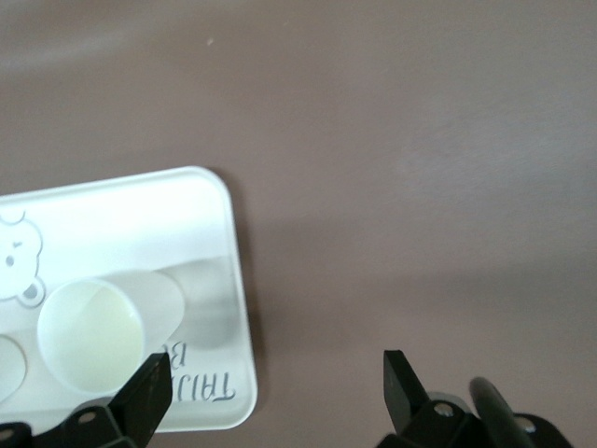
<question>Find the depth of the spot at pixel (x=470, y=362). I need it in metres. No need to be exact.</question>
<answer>Approximately 0.28 metres.</answer>
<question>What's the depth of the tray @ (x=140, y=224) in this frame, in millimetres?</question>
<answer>Approximately 313 millimetres.</answer>
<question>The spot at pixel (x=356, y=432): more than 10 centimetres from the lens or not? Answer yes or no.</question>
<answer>Yes.</answer>
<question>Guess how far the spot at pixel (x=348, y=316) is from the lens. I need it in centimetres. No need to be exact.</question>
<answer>Its depth is about 29 centimetres.</answer>
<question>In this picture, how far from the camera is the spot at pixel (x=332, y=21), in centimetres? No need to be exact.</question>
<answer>Somewhere near 28 centimetres.</answer>
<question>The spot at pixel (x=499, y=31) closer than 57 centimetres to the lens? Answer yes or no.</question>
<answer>Yes.</answer>
